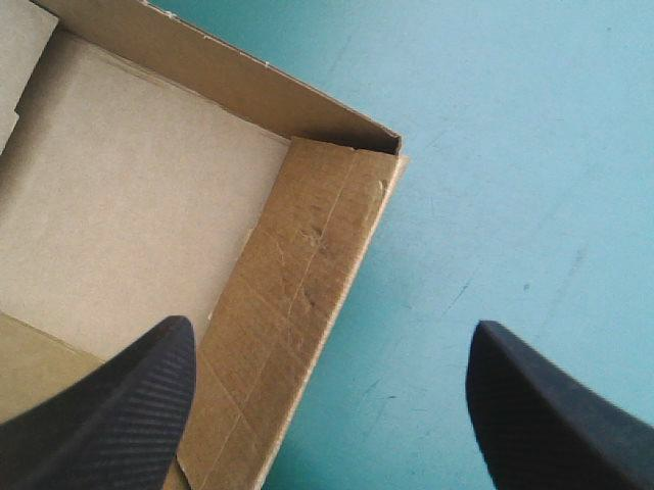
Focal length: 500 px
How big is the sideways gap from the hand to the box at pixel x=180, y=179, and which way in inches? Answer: left 3.6 inches
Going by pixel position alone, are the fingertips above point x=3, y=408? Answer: yes
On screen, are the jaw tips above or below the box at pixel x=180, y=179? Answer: below
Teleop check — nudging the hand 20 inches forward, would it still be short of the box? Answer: no
